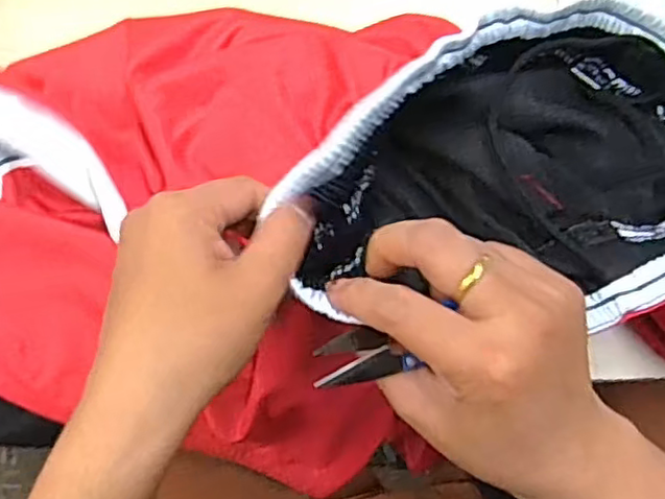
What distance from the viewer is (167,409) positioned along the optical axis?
24.1 cm

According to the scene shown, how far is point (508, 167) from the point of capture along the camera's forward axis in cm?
32.4

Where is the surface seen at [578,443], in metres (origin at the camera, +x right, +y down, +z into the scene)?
(0.093, 0.074, 0.258)

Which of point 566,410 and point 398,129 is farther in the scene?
point 398,129

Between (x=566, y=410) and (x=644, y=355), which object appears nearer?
(x=566, y=410)

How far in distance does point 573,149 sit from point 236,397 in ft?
0.710

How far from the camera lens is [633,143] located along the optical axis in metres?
0.364

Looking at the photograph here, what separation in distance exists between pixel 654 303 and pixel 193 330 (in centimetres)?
20.7

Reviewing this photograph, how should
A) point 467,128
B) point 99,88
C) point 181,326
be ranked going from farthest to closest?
point 99,88 → point 467,128 → point 181,326

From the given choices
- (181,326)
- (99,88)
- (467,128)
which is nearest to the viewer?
(181,326)

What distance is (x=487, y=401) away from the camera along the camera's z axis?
234 millimetres

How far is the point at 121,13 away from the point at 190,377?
0.868 feet

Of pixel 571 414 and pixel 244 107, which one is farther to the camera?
pixel 244 107

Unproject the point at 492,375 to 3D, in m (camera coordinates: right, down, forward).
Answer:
(0.054, 0.042, 0.229)

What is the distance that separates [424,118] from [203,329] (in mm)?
176

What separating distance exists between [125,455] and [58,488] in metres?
0.029

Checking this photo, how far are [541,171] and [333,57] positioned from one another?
4.91 inches

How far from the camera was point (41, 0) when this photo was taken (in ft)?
1.320

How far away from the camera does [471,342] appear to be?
0.760 ft

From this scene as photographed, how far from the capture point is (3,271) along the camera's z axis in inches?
13.80

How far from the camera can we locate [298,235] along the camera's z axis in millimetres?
278

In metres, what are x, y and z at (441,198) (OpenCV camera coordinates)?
(0.055, -0.025, 0.347)

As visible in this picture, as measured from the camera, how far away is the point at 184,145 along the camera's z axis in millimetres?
366
